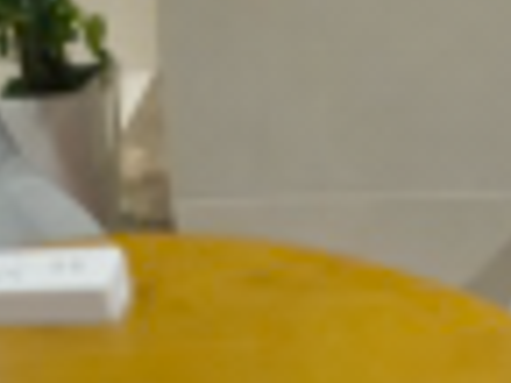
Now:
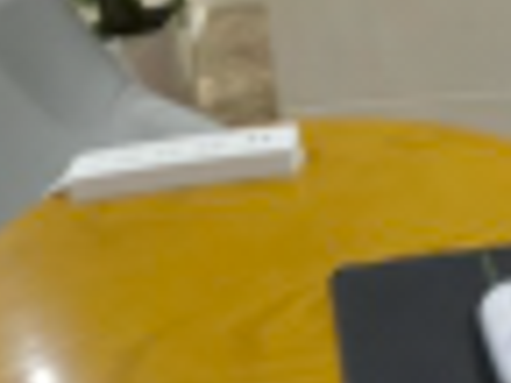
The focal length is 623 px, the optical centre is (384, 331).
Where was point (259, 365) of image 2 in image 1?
out of view
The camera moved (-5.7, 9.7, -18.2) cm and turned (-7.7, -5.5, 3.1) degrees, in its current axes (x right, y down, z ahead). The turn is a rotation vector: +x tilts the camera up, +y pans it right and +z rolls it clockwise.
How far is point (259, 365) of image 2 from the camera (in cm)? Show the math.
Same point in image 1: out of view, so can't triangulate
Depth: about 41.6 cm
